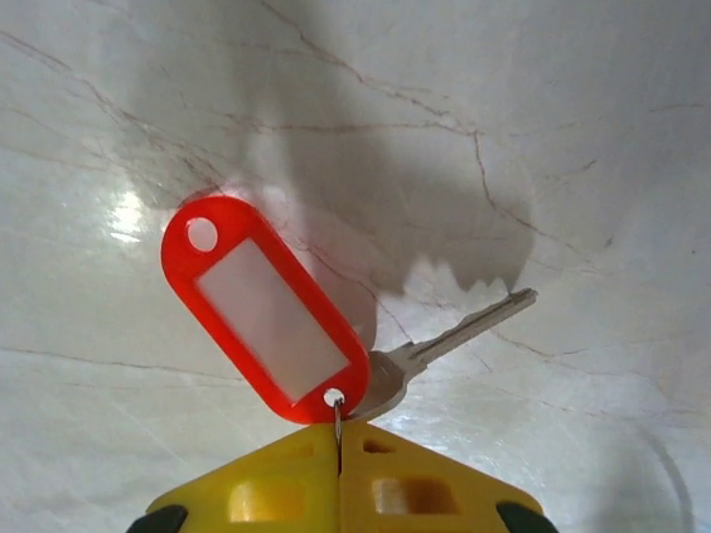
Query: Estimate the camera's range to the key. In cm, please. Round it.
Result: 12
